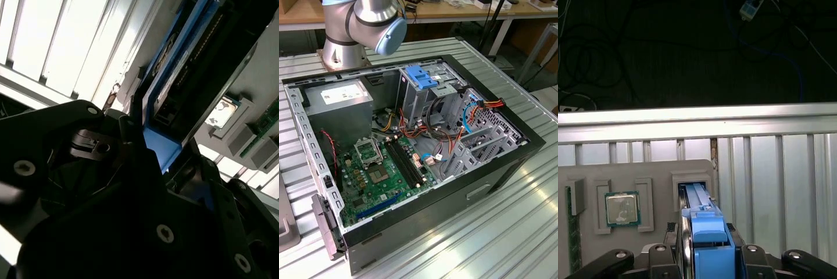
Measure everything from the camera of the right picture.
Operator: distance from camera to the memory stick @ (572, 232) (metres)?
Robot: 0.232 m
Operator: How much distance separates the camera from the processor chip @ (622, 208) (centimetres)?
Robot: 24.5 cm
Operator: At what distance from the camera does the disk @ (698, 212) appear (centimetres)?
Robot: 13.6 cm
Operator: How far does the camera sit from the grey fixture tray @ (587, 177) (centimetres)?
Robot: 25.2 cm
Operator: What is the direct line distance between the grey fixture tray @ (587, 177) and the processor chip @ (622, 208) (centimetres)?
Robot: 5.3 cm
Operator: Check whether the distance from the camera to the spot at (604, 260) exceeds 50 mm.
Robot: Yes
